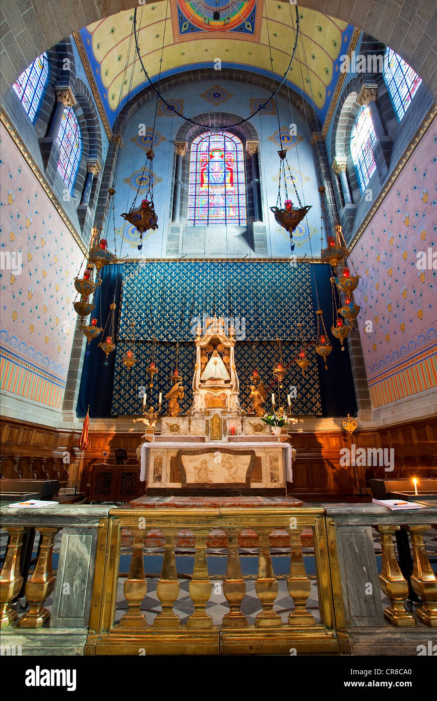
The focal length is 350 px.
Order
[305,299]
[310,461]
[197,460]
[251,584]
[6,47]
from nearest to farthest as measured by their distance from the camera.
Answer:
[251,584]
[6,47]
[197,460]
[310,461]
[305,299]

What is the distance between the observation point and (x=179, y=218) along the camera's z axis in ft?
41.5

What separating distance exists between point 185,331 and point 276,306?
3.01 meters

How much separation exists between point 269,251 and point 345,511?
10832 millimetres

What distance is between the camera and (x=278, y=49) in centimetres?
1363

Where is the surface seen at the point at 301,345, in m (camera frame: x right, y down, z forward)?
(2.53, -0.16, 10.73)

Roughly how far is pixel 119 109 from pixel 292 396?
12910mm

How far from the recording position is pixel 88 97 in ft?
37.0

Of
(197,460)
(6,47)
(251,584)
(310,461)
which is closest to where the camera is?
(251,584)

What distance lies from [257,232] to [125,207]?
4854 mm

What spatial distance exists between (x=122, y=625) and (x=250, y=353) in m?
9.05

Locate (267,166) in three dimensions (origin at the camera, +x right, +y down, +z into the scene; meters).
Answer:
(1.87, -6.99, 13.31)

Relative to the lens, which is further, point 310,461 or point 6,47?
point 310,461

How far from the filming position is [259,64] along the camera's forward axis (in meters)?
14.5

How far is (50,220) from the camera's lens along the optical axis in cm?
894

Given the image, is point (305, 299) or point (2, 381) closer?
point (2, 381)

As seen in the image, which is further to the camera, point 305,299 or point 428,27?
point 305,299

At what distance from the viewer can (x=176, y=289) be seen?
449 inches

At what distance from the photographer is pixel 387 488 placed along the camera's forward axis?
272cm

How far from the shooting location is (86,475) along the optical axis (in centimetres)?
932

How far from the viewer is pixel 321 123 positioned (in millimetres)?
13703

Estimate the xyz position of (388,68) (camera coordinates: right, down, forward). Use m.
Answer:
(4.71, -7.78, 9.70)

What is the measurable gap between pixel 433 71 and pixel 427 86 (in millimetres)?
224
